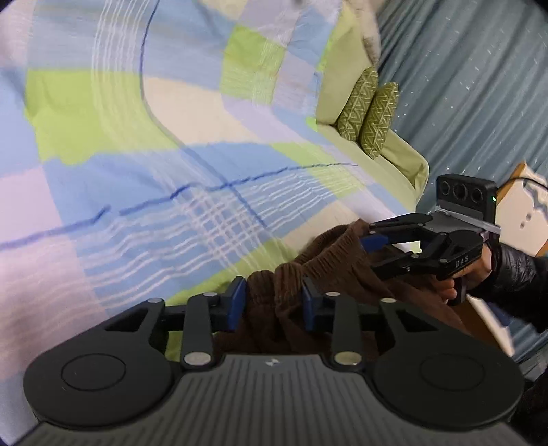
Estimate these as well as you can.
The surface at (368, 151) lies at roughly 1047 mm from the camera.
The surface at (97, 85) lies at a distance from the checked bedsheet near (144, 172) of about 149 mm.
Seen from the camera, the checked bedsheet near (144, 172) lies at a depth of 197 mm.
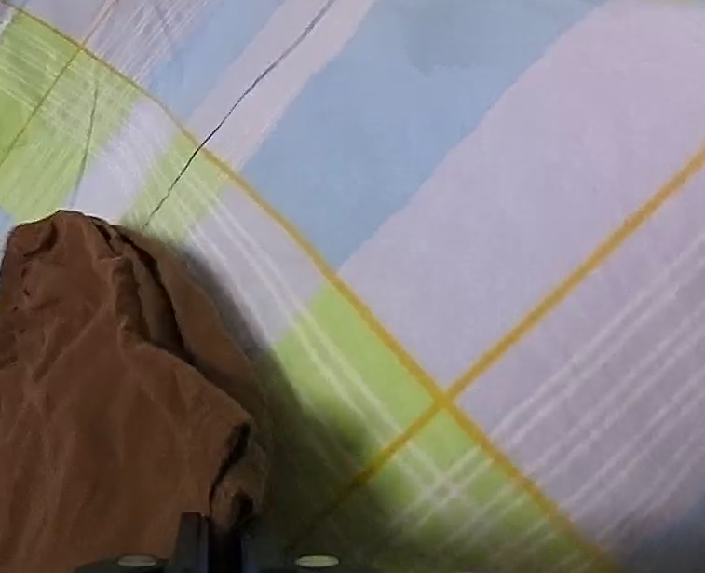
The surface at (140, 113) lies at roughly 567 mm from the camera.
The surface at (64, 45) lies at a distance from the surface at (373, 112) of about 421 mm.
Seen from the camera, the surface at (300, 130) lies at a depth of 301 mm.
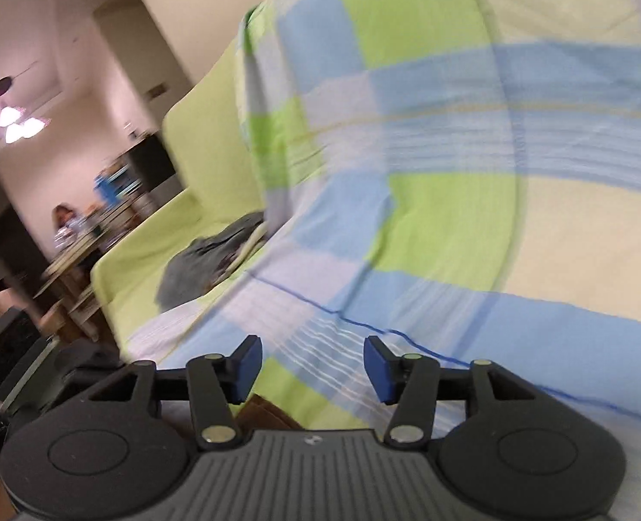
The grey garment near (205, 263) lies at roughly 564 mm from the camera.
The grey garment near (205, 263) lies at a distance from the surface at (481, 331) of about 487 mm.
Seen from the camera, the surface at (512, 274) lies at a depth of 239 mm.
